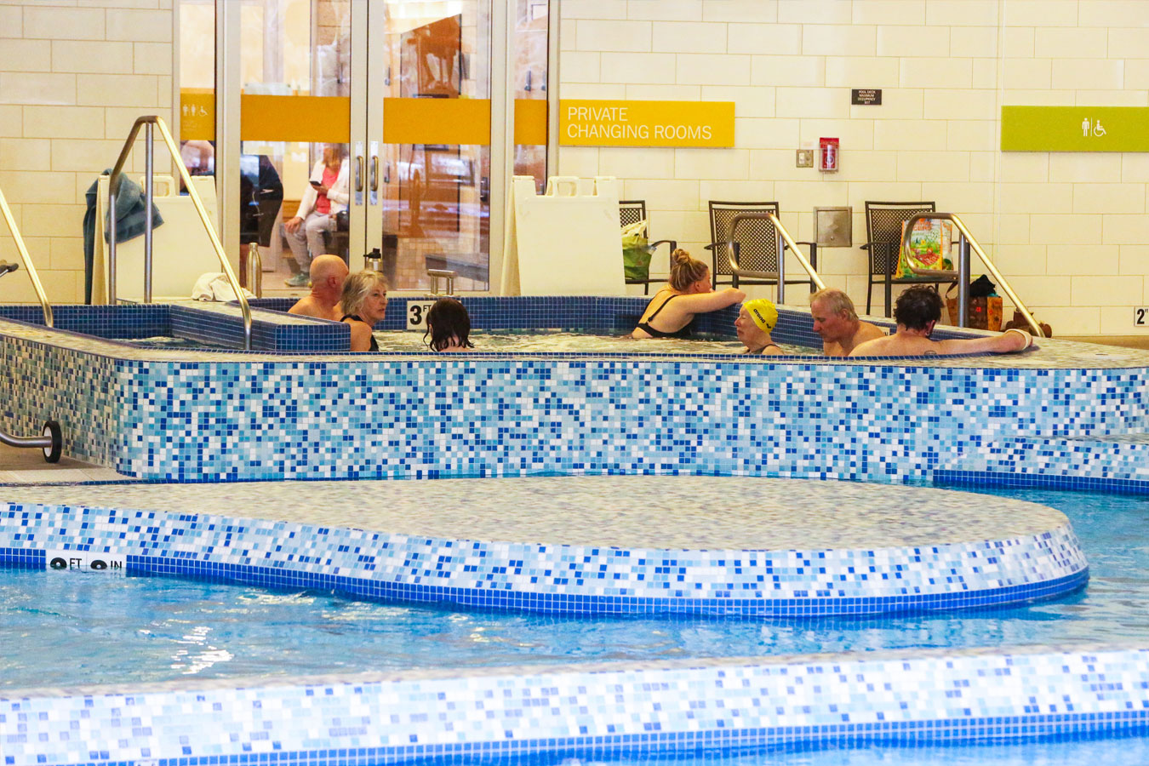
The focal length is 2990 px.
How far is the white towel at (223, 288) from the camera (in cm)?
1593.1
